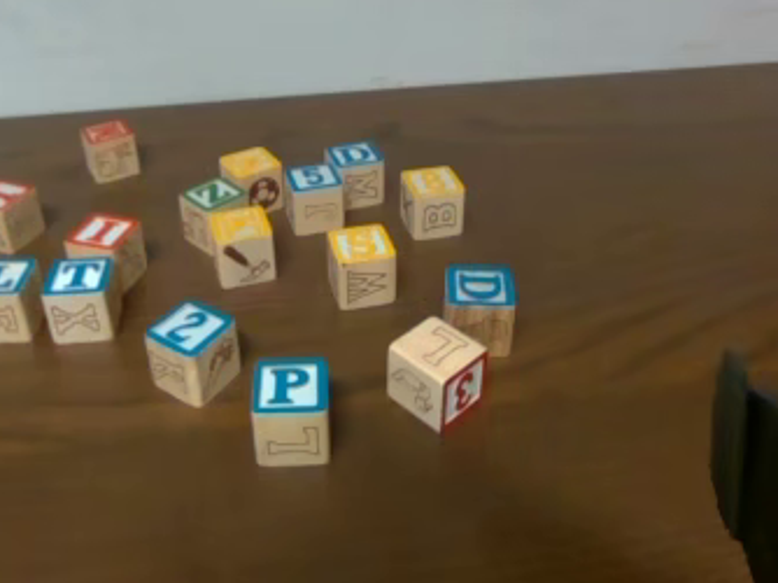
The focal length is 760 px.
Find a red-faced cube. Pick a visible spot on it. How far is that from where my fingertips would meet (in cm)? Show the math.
Where the fingertips would meet: pixel (324, 468), depth: about 9.5 cm
Red-faced cube: pixel (439, 357), depth: about 30.9 cm
Ahead = object depth - fingertip depth = 30.9 - 9.5 = 21.4 cm
Right of the fingertips: about 4.6 cm
Down from the fingertips: about 3.4 cm
Total distance = sqrt(ahead^2 + right^2 + down^2) = sqrt(21.4^2 + 4.6^2 + 3.4^2) = 22.2 cm
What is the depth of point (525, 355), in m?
0.353
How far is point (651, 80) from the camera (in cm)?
62.4
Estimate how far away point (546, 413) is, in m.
0.322
